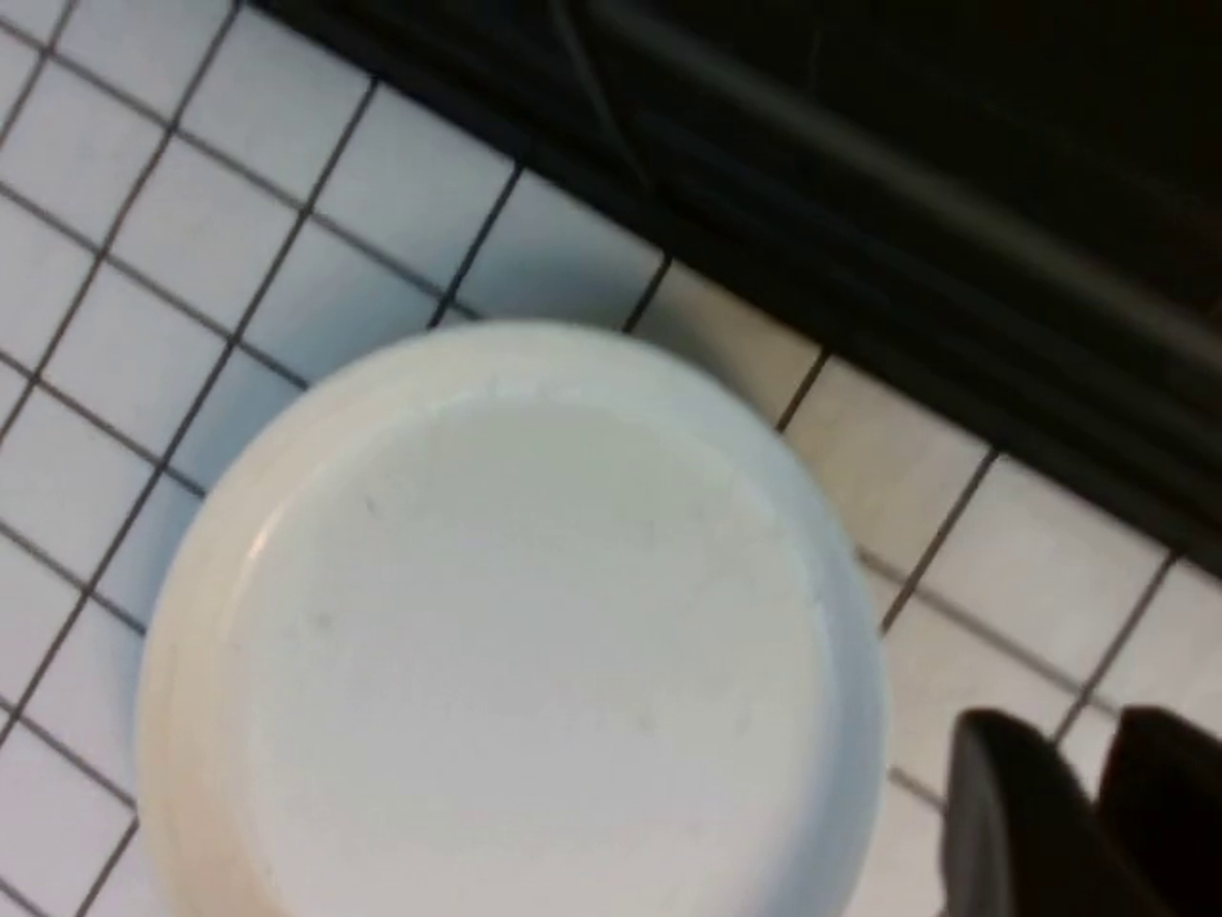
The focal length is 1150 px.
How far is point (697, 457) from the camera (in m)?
0.311
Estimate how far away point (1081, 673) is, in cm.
30.3
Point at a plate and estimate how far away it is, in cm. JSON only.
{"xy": [514, 631], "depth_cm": 32.2}
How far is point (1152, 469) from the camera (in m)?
0.288
